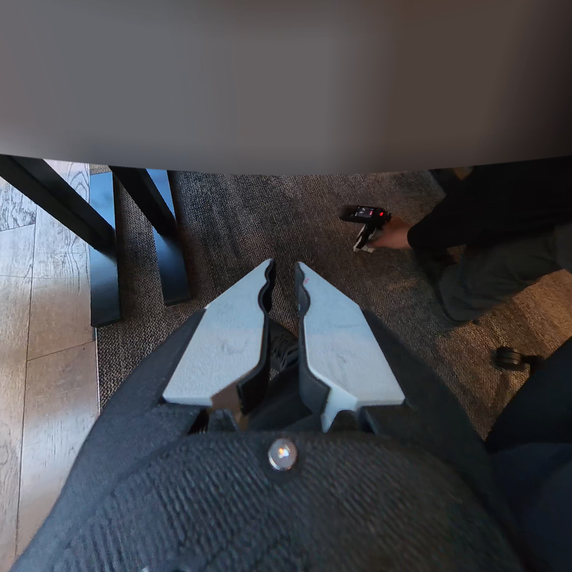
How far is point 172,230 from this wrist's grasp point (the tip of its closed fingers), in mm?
726

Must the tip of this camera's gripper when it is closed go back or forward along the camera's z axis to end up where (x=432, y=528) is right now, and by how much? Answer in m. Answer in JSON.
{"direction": "back", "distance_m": 0.112}

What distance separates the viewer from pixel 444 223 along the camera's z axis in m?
0.505

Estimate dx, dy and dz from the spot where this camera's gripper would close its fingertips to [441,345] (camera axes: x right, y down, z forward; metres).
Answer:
(0.453, 0.189, 0.549)

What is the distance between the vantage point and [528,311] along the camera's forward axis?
2.471ft

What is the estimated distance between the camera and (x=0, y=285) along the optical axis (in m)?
0.691

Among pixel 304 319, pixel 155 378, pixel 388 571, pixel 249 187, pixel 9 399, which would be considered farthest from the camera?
pixel 249 187

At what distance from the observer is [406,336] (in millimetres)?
706

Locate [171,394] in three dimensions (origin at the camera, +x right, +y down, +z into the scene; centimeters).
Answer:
(-3.1, 2.9, 6.5)

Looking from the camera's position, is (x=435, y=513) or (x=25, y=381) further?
(x=25, y=381)

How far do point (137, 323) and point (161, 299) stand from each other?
0.090 metres

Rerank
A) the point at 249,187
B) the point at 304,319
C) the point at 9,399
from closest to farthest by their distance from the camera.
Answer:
the point at 304,319 < the point at 9,399 < the point at 249,187

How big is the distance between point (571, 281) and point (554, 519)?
107.1cm

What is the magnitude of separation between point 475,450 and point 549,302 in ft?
3.519

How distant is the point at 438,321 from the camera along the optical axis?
28.69 inches

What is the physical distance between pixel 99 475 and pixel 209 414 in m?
0.023

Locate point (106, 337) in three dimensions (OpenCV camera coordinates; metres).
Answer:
(-0.489, 0.139, 0.653)

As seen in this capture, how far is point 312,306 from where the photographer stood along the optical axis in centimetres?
9.7

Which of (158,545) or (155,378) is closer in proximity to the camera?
(158,545)

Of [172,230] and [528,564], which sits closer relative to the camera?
[528,564]

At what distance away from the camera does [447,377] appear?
0.669 m

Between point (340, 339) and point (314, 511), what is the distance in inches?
1.85

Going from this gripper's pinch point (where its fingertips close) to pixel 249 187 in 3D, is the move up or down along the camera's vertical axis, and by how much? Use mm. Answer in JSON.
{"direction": "up", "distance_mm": 348}

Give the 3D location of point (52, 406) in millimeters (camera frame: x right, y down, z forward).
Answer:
(-571, 294, 586)

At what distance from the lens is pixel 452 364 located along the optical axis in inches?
26.84

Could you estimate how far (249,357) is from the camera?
7.5cm

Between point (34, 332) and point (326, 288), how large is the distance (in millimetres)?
891
